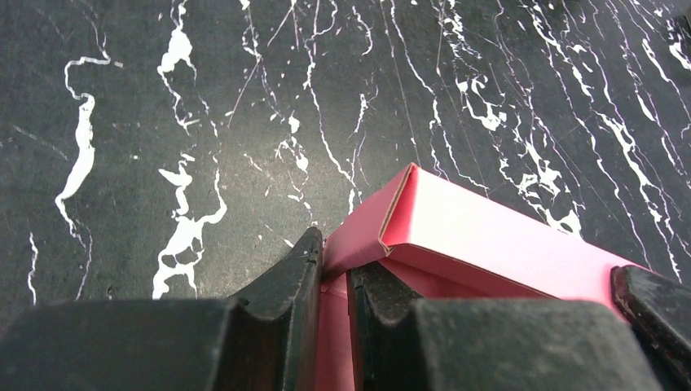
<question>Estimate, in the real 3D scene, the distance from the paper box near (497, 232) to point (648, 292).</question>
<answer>1.7 in</answer>
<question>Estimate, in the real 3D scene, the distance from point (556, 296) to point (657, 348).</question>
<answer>1.0 in</answer>
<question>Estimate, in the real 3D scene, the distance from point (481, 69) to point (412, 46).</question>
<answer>2.1 in</answer>
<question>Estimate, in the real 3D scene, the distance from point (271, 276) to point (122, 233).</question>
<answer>3.1 in</answer>
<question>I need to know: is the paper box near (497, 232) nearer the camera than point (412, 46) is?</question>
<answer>yes</answer>
